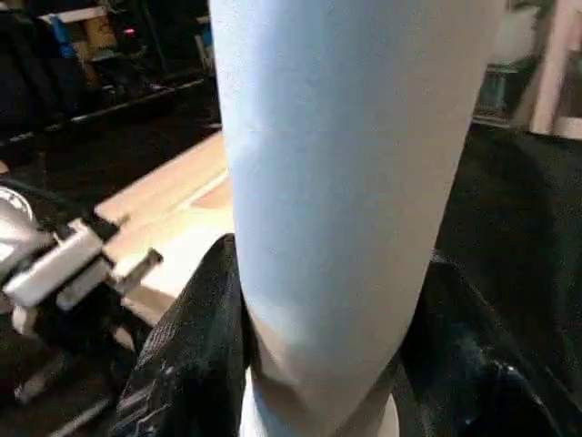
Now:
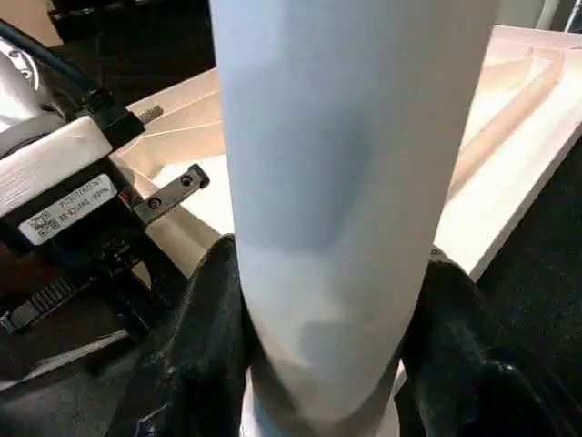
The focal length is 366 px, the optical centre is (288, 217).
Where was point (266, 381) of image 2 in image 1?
on the gripper
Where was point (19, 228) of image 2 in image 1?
[35, 312]
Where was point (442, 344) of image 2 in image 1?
on the gripper
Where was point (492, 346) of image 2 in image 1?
on the gripper
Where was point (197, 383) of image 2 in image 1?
on the gripper
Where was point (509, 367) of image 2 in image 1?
on the gripper
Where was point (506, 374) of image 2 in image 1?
on the gripper
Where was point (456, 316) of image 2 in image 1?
on the gripper
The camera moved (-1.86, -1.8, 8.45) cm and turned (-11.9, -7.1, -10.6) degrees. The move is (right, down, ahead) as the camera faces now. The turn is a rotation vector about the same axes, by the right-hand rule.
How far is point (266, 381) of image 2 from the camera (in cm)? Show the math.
In image 1: it moves with the camera, so can't triangulate
Estimated depth ≈ 8.1 cm
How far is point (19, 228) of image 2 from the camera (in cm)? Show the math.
In image 1: (35, 312)
Lens distortion: small
Without the rotation = (35, 312) rotated by (11.9, 7.1, 10.6) degrees = (96, 191)
Shift in x = 96 - 19 = 77 px
Pixels from centre = 96 - 288 = -192 px
Depth = (focal length × move right - pixels from centre × move ahead) / shift = (366 × (-1.86) - (-192) × 8.45) / 77 = (-680.76 - (-1622.4)) / 77 = 941.64 / 77 = 12.2 cm
